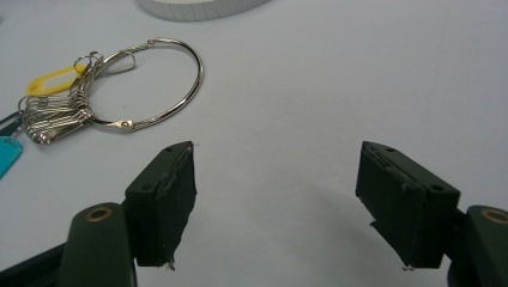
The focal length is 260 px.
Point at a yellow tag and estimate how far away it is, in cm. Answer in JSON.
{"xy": [52, 83], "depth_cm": 19.7}
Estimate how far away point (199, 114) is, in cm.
16.3
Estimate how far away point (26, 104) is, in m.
0.176
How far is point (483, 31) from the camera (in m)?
0.170
